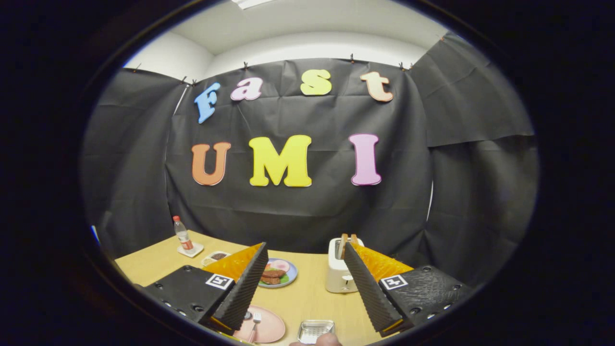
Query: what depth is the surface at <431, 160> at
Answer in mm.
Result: about 715 millimetres
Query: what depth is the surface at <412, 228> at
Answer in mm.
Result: about 728 millimetres
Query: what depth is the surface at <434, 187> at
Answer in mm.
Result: about 684 millimetres
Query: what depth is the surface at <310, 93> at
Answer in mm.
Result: about 814 millimetres
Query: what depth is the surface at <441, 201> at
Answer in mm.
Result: about 613 millimetres
